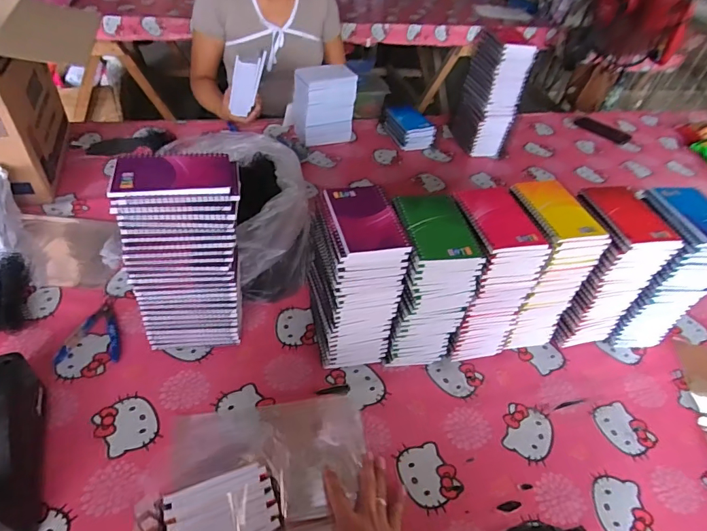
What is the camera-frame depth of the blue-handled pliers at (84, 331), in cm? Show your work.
Edges: (54, 357), (120, 357)
Real span across the view: about 10.1 cm
Span in the image = 120 - 54 = 66 px
Focal length: about 450 px
Distance from the camera = focal length * real span / span in the image = 450 * 10.1 / 66 = 68.9 cm
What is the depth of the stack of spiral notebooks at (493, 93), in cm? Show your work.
Edges: (515, 29), (471, 156)
Real span across the view: about 35.0 cm
Span in the image = sqrt((515 - 471)^2 + (156 - 29)^2) = 134 px
Distance from the camera = focal length * real span / span in the image = 450 * 35.0 / 134 = 117.5 cm
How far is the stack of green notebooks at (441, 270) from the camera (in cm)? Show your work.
Edges: (437, 194), (428, 364)
Real span across the view: about 24.9 cm
Span in the image = sqrt((437 - 428)^2 + (364 - 194)^2) = 170 px
Distance from the camera = focal length * real span / span in the image = 450 * 24.9 / 170 = 65.9 cm
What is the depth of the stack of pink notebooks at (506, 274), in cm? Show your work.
Edges: (502, 187), (497, 354)
Real span across the view: about 25.5 cm
Span in the image = sqrt((502 - 497)^2 + (354 - 187)^2) = 167 px
Distance from the camera = focal length * real span / span in the image = 450 * 25.5 / 167 = 68.7 cm
